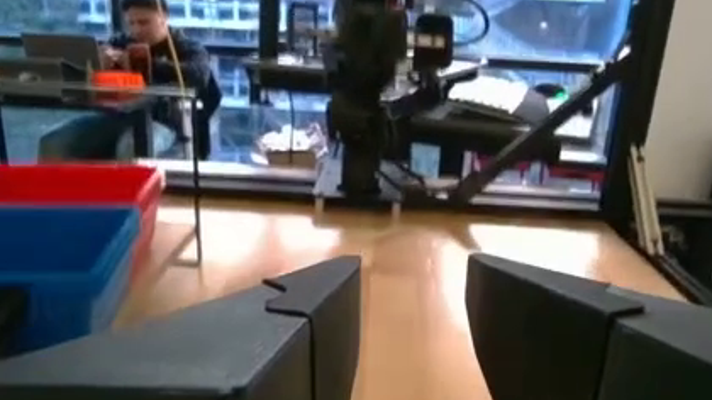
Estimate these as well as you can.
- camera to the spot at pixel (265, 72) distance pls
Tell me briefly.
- It's roughly 1.156 meters from the lens.
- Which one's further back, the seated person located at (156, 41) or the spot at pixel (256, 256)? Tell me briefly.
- The seated person located at (156, 41).
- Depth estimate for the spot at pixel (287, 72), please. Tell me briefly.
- Estimated at 1.149 meters.
